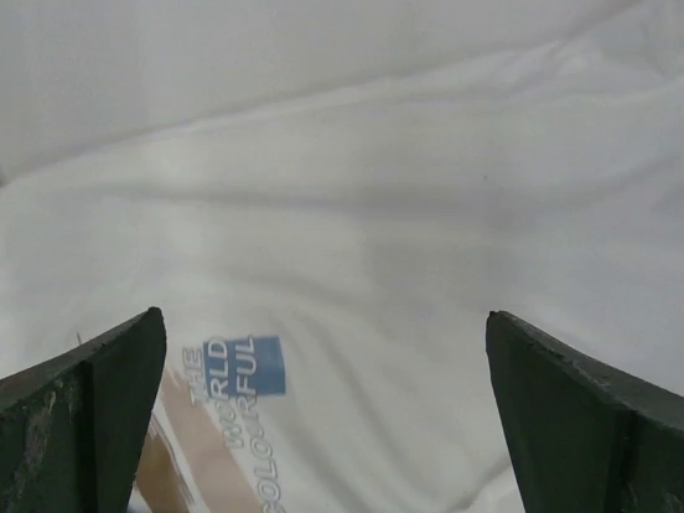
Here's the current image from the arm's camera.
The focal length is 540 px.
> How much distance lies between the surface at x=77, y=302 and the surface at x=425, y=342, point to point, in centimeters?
22.2 cm
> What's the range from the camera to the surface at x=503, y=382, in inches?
5.3 in
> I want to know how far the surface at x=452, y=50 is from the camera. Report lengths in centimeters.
25.4 cm
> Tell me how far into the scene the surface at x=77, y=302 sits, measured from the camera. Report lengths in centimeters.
33.8 cm
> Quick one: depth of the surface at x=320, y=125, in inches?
10.9 in
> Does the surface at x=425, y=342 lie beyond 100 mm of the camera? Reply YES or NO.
YES
